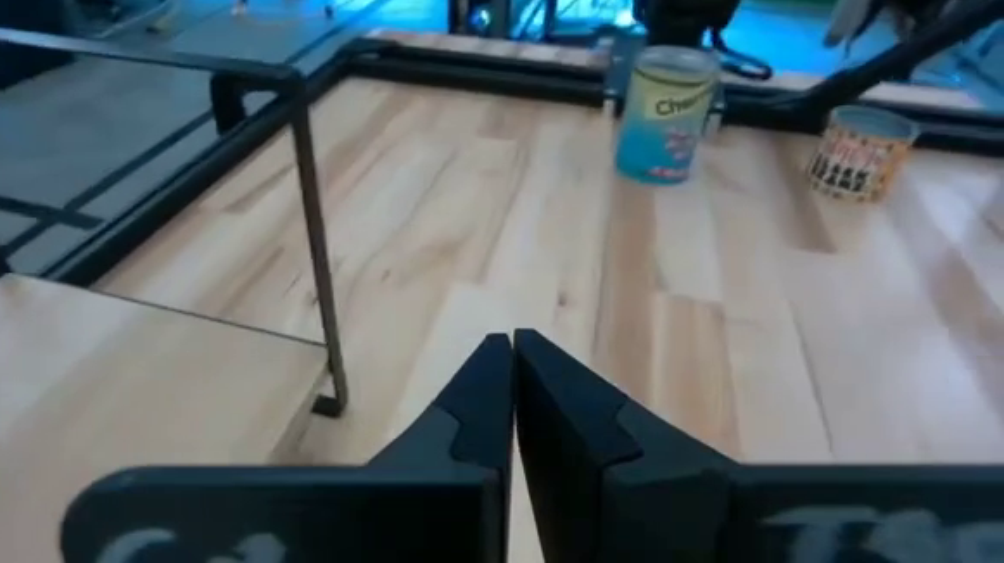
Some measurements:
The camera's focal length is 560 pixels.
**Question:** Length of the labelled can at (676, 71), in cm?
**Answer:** 11.0 centimetres.

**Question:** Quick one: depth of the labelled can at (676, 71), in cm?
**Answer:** 42.9 centimetres.

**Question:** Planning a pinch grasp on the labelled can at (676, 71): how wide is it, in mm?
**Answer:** 63 millimetres.

